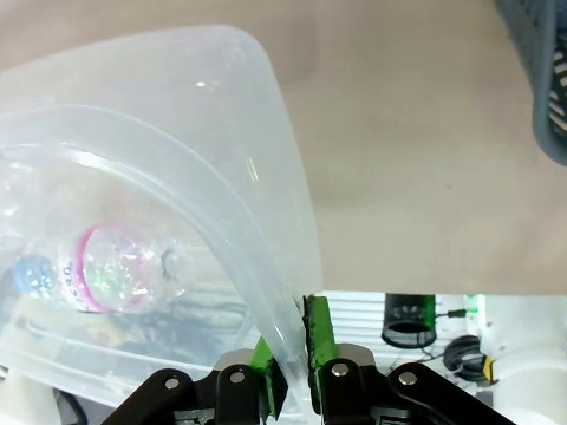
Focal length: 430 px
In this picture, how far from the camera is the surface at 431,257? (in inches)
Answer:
14.8 inches
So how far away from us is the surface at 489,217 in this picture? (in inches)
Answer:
12.9 inches
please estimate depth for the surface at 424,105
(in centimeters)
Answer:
27.4 centimeters
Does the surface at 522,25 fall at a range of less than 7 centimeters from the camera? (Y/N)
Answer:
N
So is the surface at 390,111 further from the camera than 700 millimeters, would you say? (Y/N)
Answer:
N
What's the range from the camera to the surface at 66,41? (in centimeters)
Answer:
29.3 centimeters
